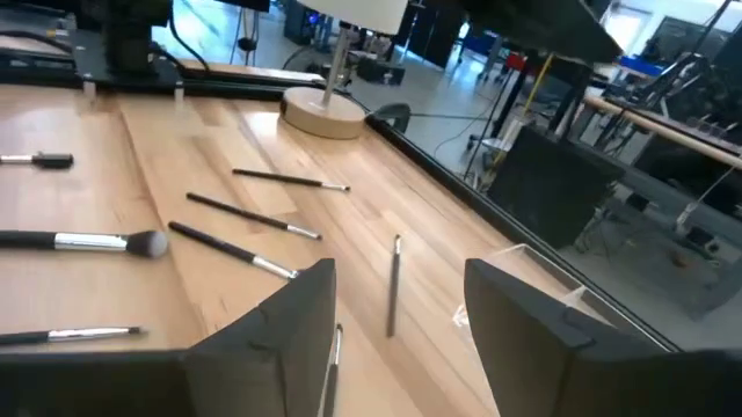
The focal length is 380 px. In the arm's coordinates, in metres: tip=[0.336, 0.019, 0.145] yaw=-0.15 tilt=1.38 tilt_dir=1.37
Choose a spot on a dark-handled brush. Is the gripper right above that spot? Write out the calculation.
Dark-handled brush: at (394, 284)
Going straight down, the gripper lands: below the image
Offset right in the image: about 0.060 m
Offset up in the image: about 0.184 m
Image right, in the arm's axes = (cos(yaw), sin(yaw)) = (cos(-0.15), sin(-0.15)) = (0.989, -0.149)
Image up, in the arm's axes = (-sin(yaw), cos(yaw)) = (0.149, 0.989)
Move = offset right * image right + offset up * image up = 0.060 * (0.989, -0.149) + 0.184 * (0.149, 0.989) = (0.087, 0.173) m
Goal = tip + move = (0.336, 0.019) + (0.087, 0.173) = (0.423, 0.192) m
Length of the move = sqrt(0.087^2 + 0.173^2) = 0.194 m
Lined up (within 0.02 m)? 0.194 >= 0.02, so no
